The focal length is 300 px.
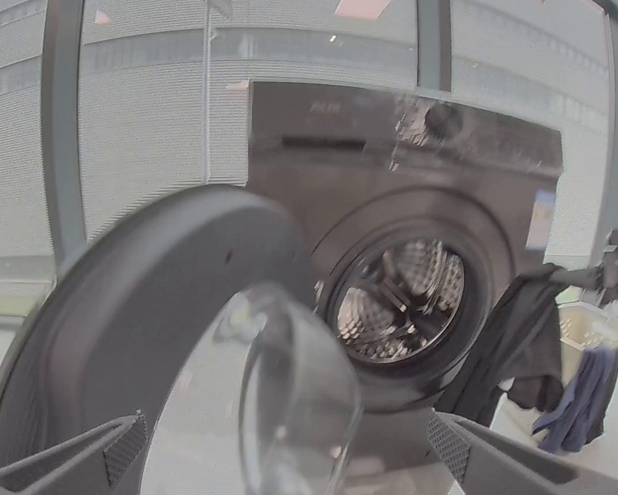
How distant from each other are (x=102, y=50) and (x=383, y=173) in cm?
123.2

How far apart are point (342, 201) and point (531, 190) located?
365 mm

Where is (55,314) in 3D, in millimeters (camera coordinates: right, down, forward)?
(-112, 29, 104)

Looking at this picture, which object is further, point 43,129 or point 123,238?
point 43,129

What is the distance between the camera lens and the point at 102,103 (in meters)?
0.975

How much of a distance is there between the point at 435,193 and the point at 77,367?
0.501 m

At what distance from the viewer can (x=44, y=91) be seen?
2.630 ft

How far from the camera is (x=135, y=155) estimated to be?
1053mm

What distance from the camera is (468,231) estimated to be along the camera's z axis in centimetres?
50.4

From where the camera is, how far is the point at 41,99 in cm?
80.9

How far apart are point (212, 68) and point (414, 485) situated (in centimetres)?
148.3

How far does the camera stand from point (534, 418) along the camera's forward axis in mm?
719

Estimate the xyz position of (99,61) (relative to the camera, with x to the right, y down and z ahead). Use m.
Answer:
(-0.810, -0.764, 0.920)

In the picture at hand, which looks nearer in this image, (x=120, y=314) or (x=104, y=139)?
(x=120, y=314)

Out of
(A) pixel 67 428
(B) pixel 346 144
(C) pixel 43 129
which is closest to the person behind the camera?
(A) pixel 67 428

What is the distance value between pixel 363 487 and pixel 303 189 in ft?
2.326

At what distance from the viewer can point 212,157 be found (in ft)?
3.619

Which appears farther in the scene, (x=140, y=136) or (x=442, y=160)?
(x=140, y=136)

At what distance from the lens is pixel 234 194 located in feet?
0.701

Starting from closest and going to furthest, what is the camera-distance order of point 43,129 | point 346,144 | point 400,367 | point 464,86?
point 346,144 < point 400,367 < point 43,129 < point 464,86

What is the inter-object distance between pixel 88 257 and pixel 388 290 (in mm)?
796

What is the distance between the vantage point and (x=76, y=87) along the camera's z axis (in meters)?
0.915

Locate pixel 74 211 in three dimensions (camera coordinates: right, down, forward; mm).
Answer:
(-960, -166, 1024)
